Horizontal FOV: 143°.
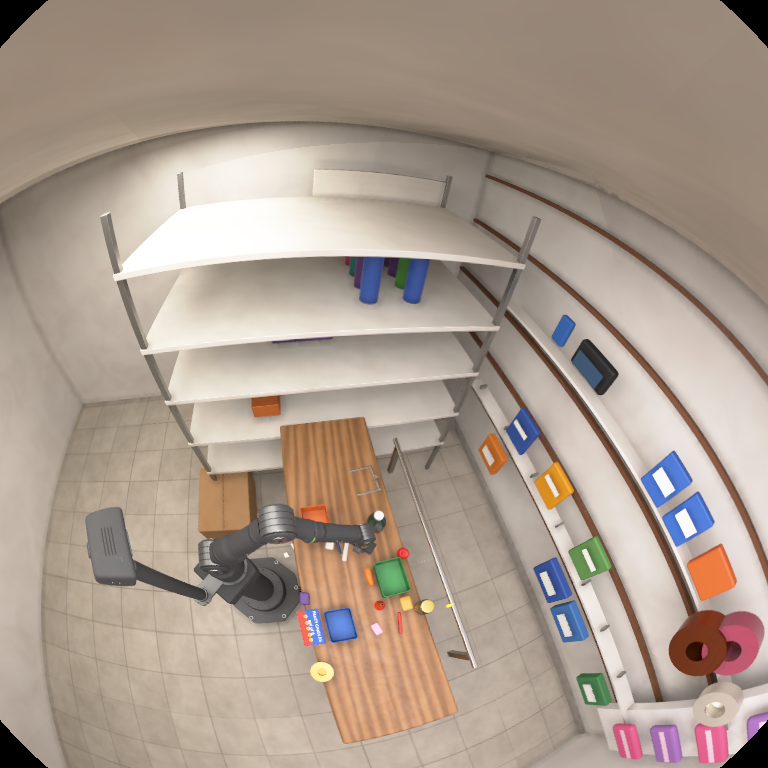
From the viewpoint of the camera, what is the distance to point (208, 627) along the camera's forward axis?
51.31 inches

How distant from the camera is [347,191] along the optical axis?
1.551 metres

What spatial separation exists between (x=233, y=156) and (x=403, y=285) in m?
1.361

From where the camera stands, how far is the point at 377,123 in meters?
1.167

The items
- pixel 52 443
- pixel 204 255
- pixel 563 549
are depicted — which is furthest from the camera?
pixel 52 443

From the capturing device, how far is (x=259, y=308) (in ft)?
4.128

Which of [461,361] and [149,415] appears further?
[149,415]

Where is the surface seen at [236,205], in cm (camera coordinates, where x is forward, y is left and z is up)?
(132.4, 79.0, 95.6)

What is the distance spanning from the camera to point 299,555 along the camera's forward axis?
116.5 cm

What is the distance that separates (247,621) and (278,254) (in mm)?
2064

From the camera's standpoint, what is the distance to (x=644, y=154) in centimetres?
17.5

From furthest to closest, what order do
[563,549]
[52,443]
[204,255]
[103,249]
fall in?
[52,443], [103,249], [563,549], [204,255]

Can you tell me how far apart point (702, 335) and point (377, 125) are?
1.942 meters

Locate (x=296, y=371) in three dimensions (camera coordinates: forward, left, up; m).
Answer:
(1.468, 0.429, 0.061)

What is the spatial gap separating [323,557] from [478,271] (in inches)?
85.07

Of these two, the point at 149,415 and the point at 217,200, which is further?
the point at 149,415

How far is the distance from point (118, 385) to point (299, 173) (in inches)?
100.71

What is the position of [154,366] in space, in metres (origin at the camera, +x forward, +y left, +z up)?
(1.057, 0.978, 0.075)

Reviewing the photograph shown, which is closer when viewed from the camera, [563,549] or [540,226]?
[563,549]

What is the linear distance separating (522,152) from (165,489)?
3.033 meters

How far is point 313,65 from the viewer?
0.192 metres

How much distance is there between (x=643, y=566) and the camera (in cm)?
93.2

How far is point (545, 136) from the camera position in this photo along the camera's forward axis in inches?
14.29
